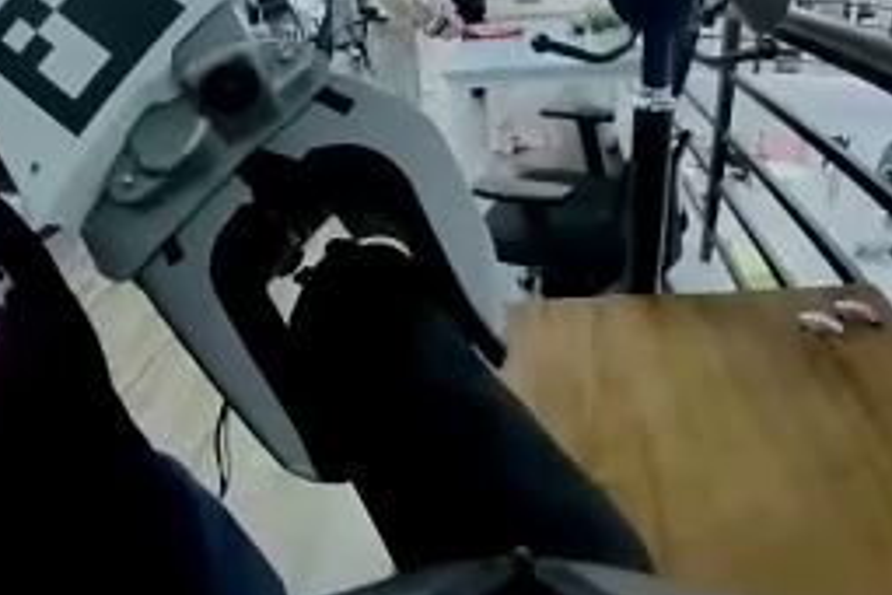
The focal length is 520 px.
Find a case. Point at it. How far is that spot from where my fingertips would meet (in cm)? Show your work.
Where the fingertips would meet: at (492, 550), depth ~ 10.7 cm
Case: at (421, 404), depth ~ 14.3 cm
Ahead = object depth - fingertip depth = 14.3 - 10.7 = 3.6 cm
Right of the fingertips ~ -2.2 cm
Down from the fingertips ~ -2.5 cm
Total distance = sqrt(ahead**2 + right**2 + down**2) = sqrt(3.6**2 + (-2.2)**2 + (-2.5)**2) = 4.9 cm
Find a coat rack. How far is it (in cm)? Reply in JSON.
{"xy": [652, 204], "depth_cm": 66.0}
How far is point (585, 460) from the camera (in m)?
0.47
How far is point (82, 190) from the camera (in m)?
0.14
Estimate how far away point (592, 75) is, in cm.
177.3
